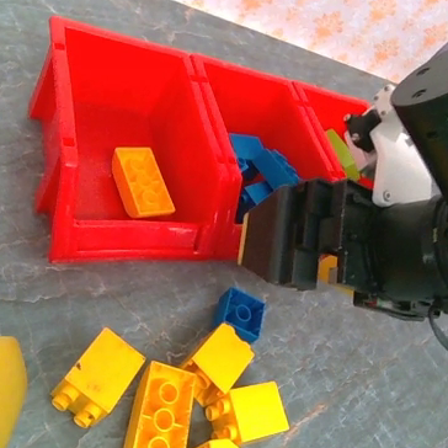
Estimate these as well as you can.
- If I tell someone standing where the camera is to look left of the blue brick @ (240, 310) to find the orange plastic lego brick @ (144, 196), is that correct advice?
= yes
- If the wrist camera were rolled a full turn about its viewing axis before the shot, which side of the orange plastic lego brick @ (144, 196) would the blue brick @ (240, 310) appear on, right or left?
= right
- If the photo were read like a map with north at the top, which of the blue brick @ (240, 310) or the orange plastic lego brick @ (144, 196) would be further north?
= the orange plastic lego brick
